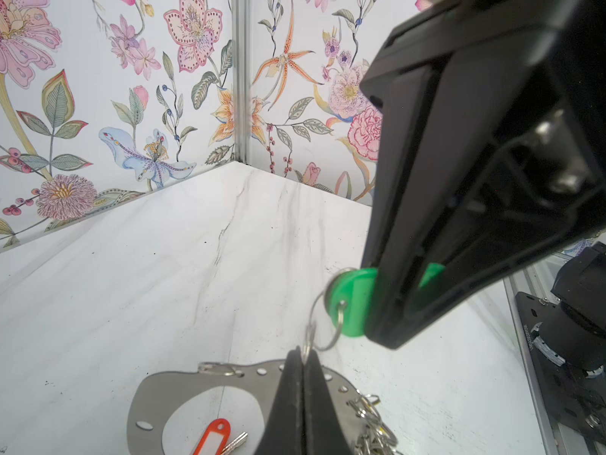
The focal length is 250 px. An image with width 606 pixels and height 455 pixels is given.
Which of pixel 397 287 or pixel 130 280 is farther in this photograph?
pixel 130 280

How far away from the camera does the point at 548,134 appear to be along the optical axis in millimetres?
61

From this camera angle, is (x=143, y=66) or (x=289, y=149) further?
(x=289, y=149)

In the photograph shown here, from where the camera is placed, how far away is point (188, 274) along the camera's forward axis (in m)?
0.388

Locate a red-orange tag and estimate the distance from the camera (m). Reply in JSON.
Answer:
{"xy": [211, 435], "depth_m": 0.234}

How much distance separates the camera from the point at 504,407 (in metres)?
0.285

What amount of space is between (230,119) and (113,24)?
0.343m

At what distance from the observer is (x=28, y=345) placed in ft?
0.912

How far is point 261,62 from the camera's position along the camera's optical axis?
696 millimetres

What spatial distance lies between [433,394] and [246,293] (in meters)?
0.255

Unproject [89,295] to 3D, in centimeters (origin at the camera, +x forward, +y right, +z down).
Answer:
(33.7, -28.0, 8.4)

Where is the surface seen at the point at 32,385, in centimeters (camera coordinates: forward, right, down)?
(24.9, -26.2, 14.2)

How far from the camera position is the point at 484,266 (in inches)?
3.20

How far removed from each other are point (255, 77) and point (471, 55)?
777 mm

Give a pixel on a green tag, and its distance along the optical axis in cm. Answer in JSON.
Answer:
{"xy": [352, 300], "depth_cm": 7.9}

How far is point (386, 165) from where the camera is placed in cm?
8.3

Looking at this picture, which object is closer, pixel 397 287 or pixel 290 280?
pixel 397 287

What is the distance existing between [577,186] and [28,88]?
0.605 meters

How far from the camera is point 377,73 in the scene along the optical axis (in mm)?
96
